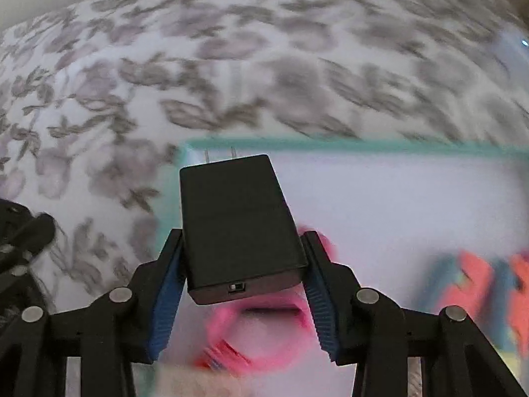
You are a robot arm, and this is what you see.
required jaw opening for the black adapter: 4 centimetres
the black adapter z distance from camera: 10 centimetres
